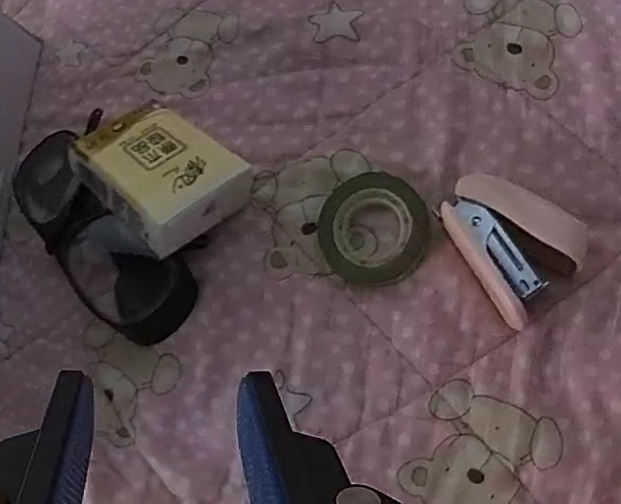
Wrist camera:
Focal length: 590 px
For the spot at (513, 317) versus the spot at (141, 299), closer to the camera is the spot at (513, 317).
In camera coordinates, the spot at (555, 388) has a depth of twenty-two centimetres.
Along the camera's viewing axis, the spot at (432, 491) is twenty-two centimetres out.
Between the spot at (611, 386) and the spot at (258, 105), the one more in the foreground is the spot at (611, 386).
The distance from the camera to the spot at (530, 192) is twenty-four centimetres.
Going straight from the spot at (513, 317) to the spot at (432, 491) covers eight centimetres.
